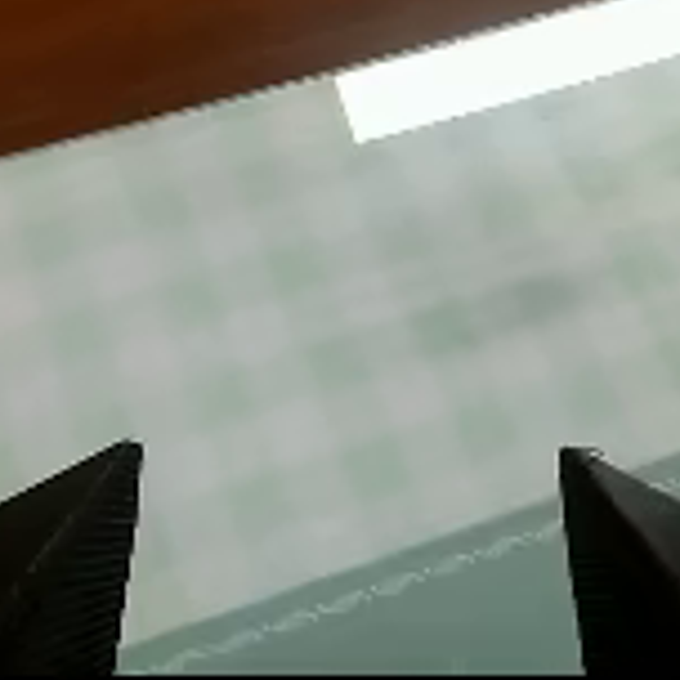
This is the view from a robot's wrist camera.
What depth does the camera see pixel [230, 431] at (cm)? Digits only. 69
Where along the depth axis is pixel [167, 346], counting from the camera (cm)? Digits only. 71
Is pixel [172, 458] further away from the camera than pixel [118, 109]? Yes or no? No
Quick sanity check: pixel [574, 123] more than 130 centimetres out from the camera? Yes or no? No
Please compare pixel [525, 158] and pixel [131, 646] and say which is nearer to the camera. pixel [131, 646]
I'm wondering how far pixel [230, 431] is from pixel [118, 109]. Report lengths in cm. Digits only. 26
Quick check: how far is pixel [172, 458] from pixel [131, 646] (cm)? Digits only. 12
